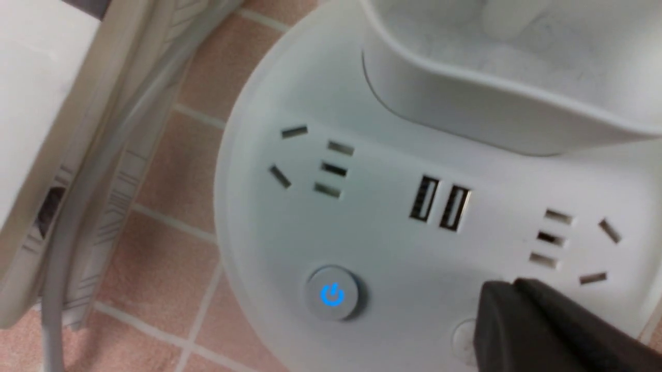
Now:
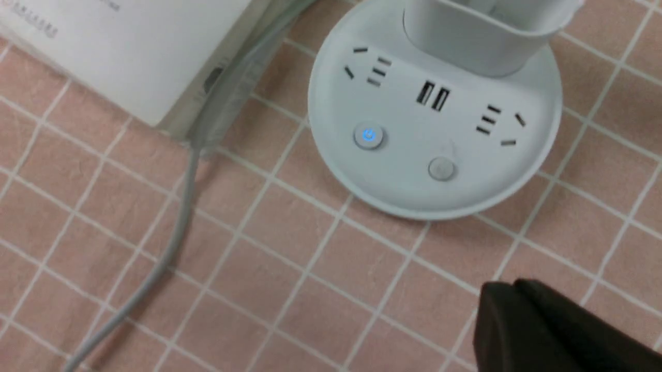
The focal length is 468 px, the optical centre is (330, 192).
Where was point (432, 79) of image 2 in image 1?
[433, 170]
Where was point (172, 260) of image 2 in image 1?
out of view
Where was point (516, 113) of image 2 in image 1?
[601, 220]
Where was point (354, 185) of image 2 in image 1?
out of view
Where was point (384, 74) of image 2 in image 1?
[343, 173]
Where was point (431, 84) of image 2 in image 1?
[433, 180]
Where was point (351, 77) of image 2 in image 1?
[285, 185]
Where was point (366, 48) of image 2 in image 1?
[304, 127]
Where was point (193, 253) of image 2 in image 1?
out of view
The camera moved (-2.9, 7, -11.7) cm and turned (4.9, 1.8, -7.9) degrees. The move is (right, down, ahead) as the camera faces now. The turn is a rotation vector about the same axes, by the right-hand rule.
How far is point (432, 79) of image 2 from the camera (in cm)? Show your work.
In image 1: (433, 170)
Lens distortion: small
Without the rotation = (433, 170) rotated by (-4.9, -1.8, 7.9) degrees = (417, 223)
Parallax in y = 223 - 79 = 144 px
Pixels from centre = 223 - 192 = 31 px
Depth = (focal length × move down - pixels from centre × move ahead) / parallax = (468 × 7 - 31 × (-11.7)) / 144 = (3276 - (-362.7)) / 144 = 3638.7 / 144 = 25.3 cm
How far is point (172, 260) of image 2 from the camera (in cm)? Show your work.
In image 1: out of view, so can't triangulate
Depth ≈ 28.2 cm
